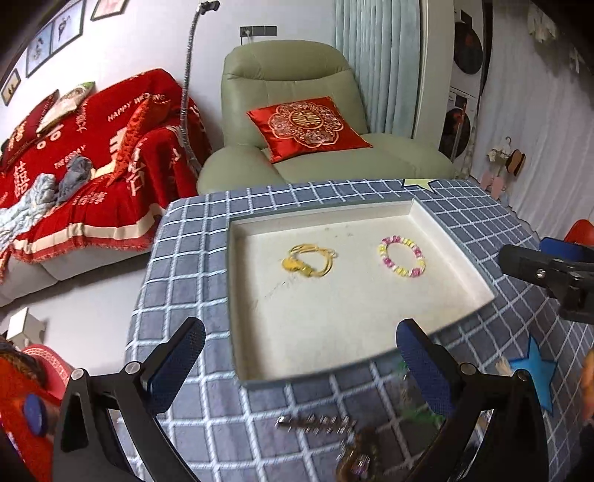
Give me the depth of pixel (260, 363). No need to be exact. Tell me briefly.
In camera coordinates, pixel (260, 363) has a depth of 19 centimetres.
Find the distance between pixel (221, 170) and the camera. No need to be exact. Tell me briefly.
The depth of pixel (221, 170) is 63 centimetres.
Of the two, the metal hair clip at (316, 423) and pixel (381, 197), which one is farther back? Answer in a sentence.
Of the metal hair clip at (316, 423) and pixel (381, 197), the camera is farther from pixel (381, 197).
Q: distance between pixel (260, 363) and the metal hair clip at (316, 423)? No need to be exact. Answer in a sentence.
The direct distance between pixel (260, 363) and the metal hair clip at (316, 423) works out to 7 centimetres.
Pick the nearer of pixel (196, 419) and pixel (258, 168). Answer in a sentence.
From the camera's viewpoint, the closer of pixel (196, 419) and pixel (258, 168) is pixel (196, 419).
